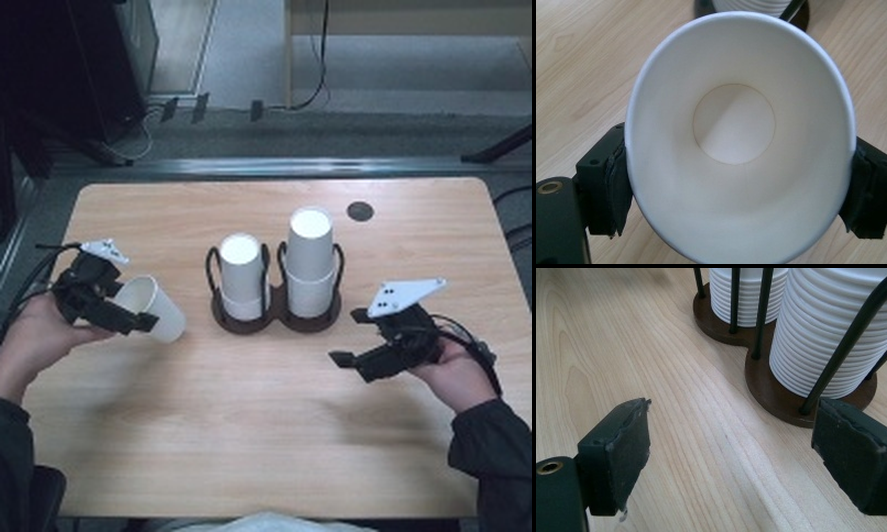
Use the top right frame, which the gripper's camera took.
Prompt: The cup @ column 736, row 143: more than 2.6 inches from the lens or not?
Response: yes

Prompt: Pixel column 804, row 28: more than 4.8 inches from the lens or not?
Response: yes

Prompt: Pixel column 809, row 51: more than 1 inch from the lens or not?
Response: yes

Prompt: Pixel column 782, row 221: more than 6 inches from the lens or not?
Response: no

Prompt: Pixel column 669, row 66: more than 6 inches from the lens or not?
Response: no

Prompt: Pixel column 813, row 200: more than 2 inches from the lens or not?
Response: yes

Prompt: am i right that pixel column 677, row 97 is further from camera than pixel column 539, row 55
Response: no

